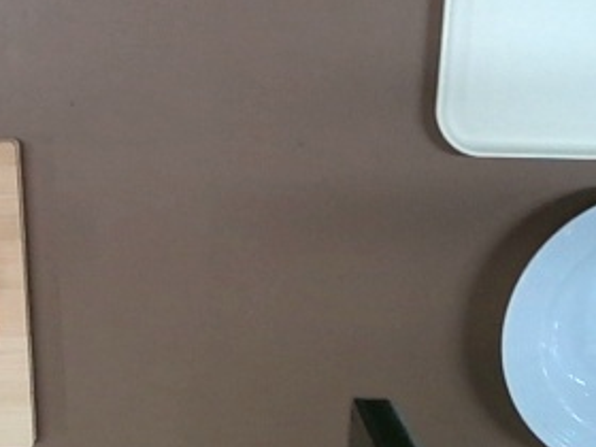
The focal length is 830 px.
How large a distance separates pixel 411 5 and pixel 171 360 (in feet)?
1.034

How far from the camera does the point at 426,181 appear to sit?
0.624 meters

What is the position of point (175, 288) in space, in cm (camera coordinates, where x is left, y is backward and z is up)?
(9.2, -61.8, -4.8)

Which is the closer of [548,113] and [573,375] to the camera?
[548,113]

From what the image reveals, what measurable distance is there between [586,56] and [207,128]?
0.894 ft

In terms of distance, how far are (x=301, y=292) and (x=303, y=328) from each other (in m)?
0.029

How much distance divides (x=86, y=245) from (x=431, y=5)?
11.89 inches

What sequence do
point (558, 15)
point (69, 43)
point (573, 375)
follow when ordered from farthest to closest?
point (573, 375) > point (558, 15) > point (69, 43)

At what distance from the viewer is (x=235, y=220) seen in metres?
0.611

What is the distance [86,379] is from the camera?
62.7 cm

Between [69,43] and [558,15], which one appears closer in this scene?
[69,43]

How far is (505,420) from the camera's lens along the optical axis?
0.686m

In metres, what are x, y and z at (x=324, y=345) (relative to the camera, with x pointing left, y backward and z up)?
(-0.017, -0.647, -0.091)

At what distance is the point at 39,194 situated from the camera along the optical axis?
0.584 meters

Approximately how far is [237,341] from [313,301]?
65 millimetres

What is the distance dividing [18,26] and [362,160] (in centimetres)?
26.6

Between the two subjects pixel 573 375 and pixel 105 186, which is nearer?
pixel 105 186

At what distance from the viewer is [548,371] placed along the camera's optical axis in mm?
653

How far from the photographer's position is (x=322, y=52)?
58.7cm

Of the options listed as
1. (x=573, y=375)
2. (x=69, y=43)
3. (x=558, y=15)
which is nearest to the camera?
(x=69, y=43)

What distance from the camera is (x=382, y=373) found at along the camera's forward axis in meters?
0.660

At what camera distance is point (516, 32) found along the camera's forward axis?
60.1 cm

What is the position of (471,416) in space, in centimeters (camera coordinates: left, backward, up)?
(-12.9, -68.1, -14.5)
